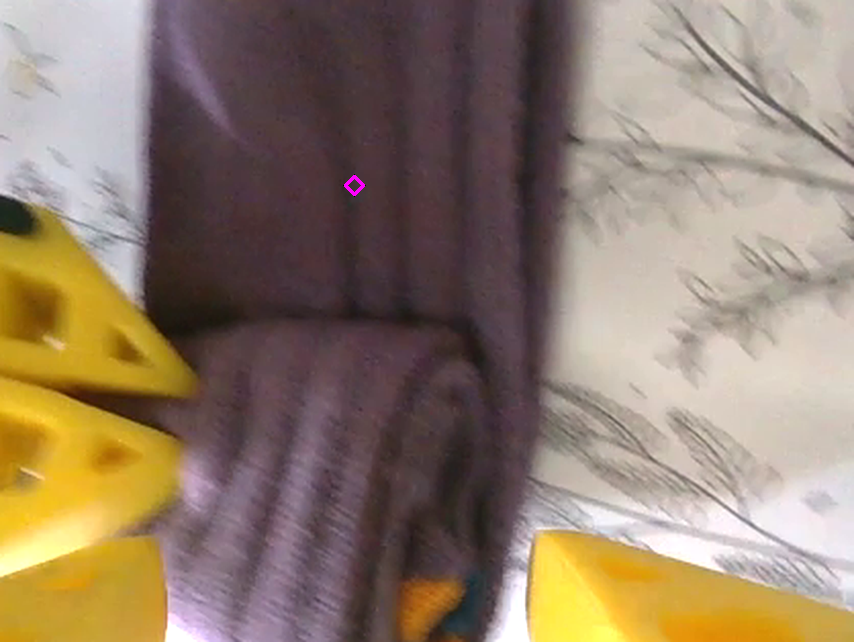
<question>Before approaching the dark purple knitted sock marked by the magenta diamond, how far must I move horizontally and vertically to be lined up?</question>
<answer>Right: 0 inches and up: 1 inch</answer>
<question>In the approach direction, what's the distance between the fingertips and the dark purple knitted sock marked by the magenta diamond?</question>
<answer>~2 inches</answer>
